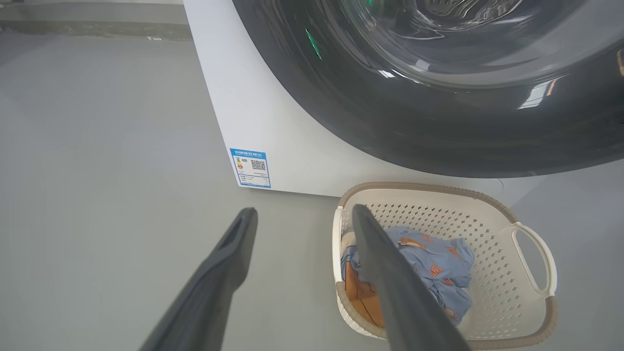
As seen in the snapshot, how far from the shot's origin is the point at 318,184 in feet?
1.594

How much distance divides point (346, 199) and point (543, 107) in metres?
0.266

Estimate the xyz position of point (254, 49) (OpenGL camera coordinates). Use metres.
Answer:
(-0.066, 0.147, -0.290)

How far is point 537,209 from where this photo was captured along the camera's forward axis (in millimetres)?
533

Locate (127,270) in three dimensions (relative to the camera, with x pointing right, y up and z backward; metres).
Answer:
(-0.315, -0.174, -0.414)

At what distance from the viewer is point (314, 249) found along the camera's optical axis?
0.456m

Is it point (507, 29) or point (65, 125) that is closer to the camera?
point (507, 29)

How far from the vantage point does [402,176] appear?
44.1cm

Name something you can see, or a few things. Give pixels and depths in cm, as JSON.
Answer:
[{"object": "basket", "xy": [526, 317], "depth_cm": 29.9}, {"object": "blue label", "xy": [251, 168], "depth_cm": 46.6}, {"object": "white washing machine", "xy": [273, 112], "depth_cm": 35.9}]

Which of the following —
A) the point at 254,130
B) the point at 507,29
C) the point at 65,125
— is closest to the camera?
the point at 507,29

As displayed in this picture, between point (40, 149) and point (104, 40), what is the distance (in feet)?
2.050

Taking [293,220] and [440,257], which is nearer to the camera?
[440,257]

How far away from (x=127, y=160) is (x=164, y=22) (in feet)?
2.144

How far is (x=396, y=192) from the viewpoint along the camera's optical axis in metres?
0.403

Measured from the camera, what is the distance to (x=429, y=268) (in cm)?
34.1

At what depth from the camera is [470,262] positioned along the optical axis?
0.418 meters

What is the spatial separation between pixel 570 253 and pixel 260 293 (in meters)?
0.622

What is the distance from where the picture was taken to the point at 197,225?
0.475 m
